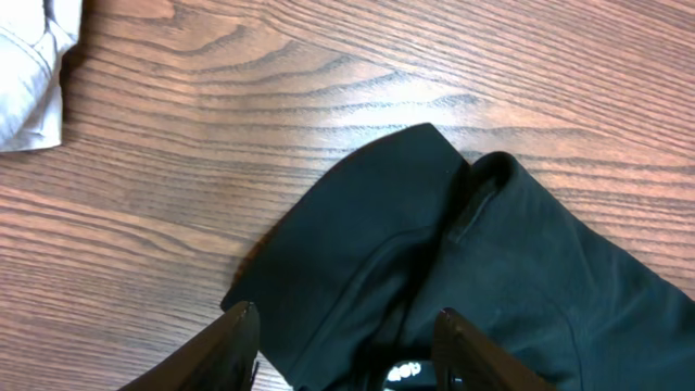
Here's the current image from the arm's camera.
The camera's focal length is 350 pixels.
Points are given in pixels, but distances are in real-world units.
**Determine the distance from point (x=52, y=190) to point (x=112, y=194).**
~1.2 inches

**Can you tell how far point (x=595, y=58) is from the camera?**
~9.1 inches

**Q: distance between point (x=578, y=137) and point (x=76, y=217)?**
~12.5 inches

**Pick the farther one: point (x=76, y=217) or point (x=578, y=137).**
point (x=578, y=137)

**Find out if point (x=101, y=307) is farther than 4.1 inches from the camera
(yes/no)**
yes

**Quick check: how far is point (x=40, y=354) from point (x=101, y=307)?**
~1.7 inches

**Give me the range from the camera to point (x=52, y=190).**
~7.8 inches

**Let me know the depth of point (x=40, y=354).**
~8.1 inches

